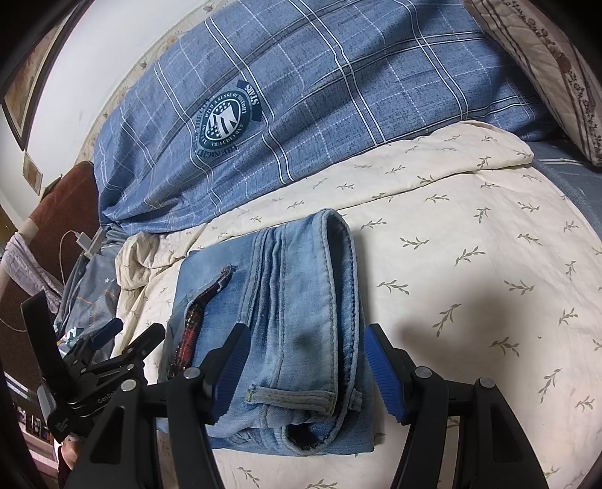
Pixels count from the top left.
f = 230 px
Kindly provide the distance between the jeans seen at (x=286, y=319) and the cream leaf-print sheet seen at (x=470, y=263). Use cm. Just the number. 15
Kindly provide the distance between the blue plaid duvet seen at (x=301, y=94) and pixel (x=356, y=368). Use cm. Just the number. 36
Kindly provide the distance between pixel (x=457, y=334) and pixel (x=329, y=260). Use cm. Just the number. 11
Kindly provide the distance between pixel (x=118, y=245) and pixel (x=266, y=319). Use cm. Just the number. 60
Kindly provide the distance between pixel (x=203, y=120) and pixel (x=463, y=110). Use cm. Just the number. 46
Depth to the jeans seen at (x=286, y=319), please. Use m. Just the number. 0.16
